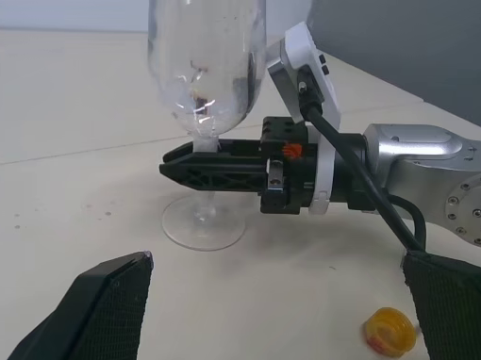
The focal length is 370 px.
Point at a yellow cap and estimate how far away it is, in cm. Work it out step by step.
Location: (389, 330)
Edges: (371, 347), (408, 319)
Size in the image = √((408 - 371)² + (347 - 319)²) = 46 px
Actual size ≈ 3.2 cm
Distance = focal length × actual size / size in the image = 370 × 3.2 / 46 = 25.7 cm
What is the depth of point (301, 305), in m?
0.268
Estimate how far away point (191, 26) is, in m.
0.187
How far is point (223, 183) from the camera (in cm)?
26.6
